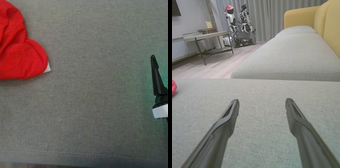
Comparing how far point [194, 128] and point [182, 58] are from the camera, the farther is point [182, 58].
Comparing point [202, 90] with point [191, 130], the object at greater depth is point [202, 90].
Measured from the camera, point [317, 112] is 7.7 inches away.
